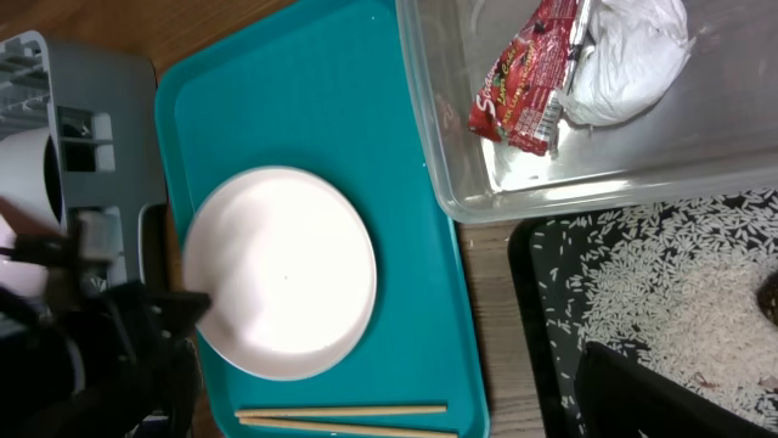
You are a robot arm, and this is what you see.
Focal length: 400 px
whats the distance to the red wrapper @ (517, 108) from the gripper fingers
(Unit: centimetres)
22.6

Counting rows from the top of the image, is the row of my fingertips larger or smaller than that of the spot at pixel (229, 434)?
Smaller

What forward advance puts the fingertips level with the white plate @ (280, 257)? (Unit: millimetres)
266

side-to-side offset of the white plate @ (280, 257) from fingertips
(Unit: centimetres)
left 10.6

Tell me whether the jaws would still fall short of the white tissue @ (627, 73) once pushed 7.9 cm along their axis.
Yep

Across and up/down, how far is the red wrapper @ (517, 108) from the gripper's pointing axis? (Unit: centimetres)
right 8.9; up 2.7

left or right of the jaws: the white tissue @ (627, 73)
right

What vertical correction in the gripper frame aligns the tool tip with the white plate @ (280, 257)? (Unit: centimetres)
down 12.7

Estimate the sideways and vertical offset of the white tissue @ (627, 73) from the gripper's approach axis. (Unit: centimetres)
right 13.9; up 5.3

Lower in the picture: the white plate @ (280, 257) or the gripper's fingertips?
The gripper's fingertips

